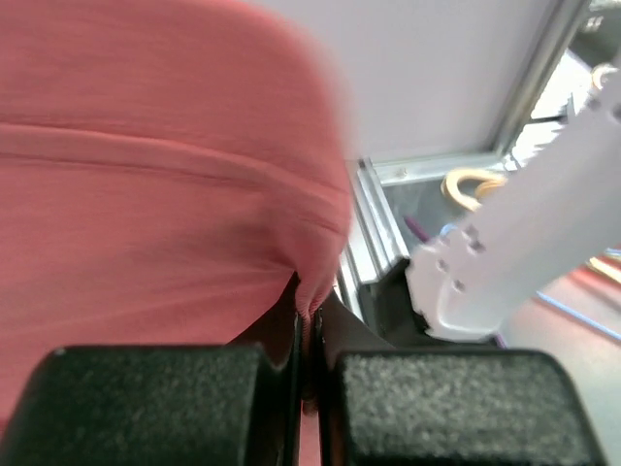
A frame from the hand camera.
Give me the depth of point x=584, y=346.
Around 15.5 inches
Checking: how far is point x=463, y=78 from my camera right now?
Around 19.2 inches
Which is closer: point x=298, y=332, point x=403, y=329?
Point x=298, y=332
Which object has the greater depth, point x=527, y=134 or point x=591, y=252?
Point x=527, y=134
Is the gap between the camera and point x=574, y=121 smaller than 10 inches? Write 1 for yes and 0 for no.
1
